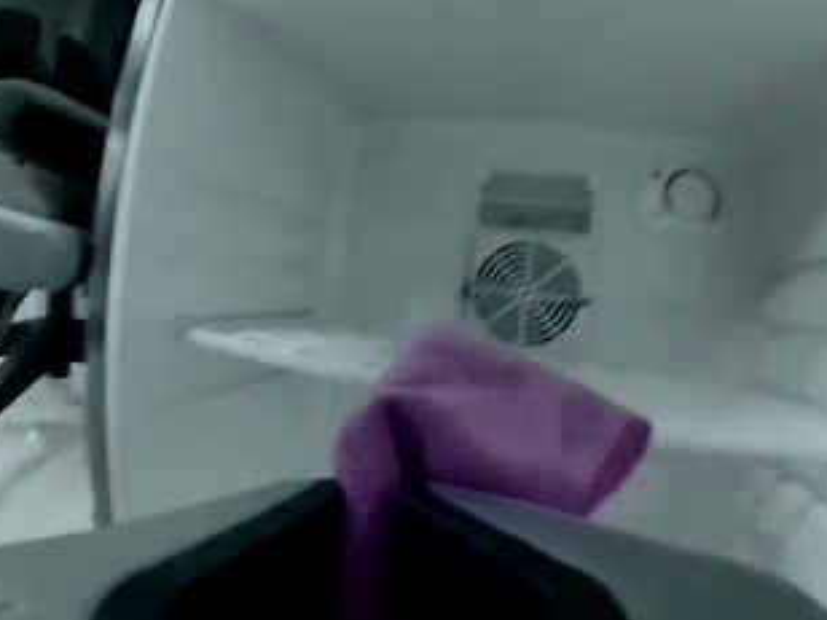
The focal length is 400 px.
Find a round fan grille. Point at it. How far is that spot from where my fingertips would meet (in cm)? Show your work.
Where the fingertips would meet: at (346, 471), depth ≈ 10.7 cm
Round fan grille: at (524, 293), depth ≈ 29.8 cm
Ahead = object depth − fingertip depth = 29.8 − 10.7 = 19.1 cm
Right of the fingertips ≈ 12.3 cm
Down from the fingertips ≈ -4.3 cm
Straight-line distance = √(ahead² + right² + down²) = √(19.1² + 12.3² + (-4.3)²) = 23.1 cm
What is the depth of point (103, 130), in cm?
37.1
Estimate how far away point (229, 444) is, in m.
0.271
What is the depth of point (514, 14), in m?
0.183
